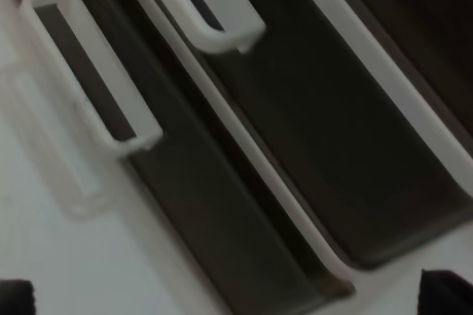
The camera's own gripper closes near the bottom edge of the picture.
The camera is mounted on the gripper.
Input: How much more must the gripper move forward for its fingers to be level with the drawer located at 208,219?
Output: 21.7 centimeters
